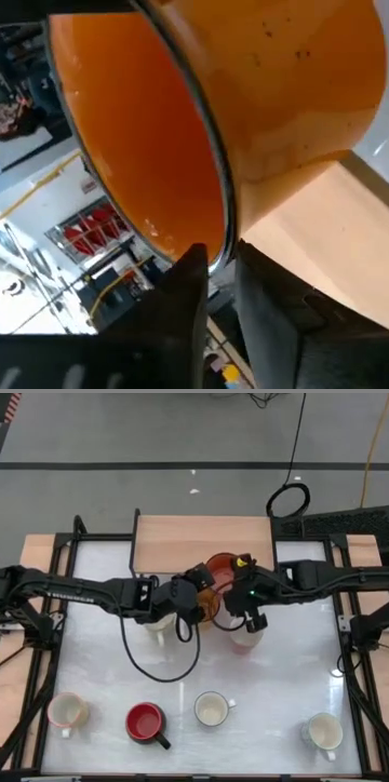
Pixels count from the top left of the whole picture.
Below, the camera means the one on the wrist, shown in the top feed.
(1) To reach the orange mug @ (280, 98), how far do I go left or right, up or down, forward or back (mm)?
Solution: 13 right, 48 up and 2 forward
